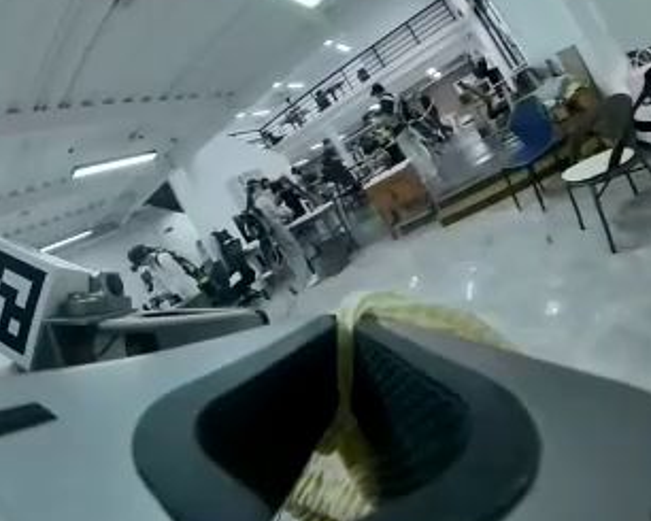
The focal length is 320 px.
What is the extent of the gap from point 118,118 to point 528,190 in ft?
13.82

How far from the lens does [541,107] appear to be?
195.7 centimetres

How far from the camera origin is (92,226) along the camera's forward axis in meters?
4.95

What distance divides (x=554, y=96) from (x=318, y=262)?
11.124ft

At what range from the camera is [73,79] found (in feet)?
6.95

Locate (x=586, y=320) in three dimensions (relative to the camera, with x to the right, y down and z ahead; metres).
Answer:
(1.108, 0.328, 1.204)

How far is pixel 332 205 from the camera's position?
448.1 centimetres

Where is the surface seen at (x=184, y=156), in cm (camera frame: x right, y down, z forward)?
(-222.5, -151.2, 463.9)

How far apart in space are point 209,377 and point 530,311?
1.79 meters

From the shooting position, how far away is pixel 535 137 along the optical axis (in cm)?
214.0

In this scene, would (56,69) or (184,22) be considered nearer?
(56,69)

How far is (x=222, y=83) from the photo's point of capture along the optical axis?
3.74 meters

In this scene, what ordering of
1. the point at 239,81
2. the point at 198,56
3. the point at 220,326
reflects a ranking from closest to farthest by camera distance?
the point at 220,326, the point at 198,56, the point at 239,81

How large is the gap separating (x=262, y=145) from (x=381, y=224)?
2.22 metres

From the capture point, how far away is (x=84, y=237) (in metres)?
5.03

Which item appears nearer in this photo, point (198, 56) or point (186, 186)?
point (198, 56)

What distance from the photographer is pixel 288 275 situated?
5.02 metres

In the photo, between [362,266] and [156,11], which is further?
[362,266]

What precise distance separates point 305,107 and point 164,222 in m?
3.08

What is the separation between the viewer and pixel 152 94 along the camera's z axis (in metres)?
3.11

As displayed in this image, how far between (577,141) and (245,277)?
178.95 inches

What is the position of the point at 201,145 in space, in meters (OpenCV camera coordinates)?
(-1.935, -1.662, 4.565)

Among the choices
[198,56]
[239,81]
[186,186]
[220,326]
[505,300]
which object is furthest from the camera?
[186,186]
